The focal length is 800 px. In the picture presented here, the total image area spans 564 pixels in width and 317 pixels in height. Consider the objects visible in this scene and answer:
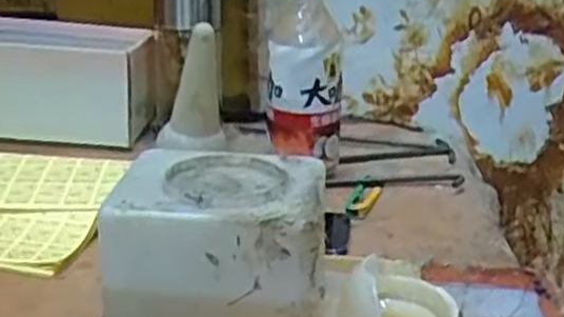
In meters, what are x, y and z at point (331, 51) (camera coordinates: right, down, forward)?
(0.046, -0.097, 0.728)

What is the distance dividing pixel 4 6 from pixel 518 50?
1.836ft

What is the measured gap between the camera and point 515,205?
970 millimetres

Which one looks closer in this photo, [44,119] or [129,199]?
[129,199]

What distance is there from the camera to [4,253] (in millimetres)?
592

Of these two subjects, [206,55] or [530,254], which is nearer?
[206,55]

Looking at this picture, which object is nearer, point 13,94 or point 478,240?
point 478,240

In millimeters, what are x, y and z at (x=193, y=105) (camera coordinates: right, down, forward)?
(-84, -50, 765)

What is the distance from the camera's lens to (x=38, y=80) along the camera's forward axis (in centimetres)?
79.8

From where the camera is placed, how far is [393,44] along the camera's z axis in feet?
3.028

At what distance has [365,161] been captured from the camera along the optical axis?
2.703 feet

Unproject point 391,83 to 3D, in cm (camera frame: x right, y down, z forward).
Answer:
(12.9, -8.7, 93.3)

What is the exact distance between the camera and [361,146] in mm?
849

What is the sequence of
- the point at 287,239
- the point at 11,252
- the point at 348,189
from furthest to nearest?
1. the point at 348,189
2. the point at 11,252
3. the point at 287,239

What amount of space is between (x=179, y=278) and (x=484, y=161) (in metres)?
0.614

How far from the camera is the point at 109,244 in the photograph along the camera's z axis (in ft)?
1.339

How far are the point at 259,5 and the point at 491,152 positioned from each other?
324 mm

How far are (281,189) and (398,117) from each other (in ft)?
1.716

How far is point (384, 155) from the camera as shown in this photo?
2.771ft

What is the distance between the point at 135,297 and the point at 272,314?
72mm

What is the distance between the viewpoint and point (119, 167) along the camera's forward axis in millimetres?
678

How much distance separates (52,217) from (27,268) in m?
0.066

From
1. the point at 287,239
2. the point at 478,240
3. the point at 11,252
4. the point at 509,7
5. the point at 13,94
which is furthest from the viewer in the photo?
the point at 509,7
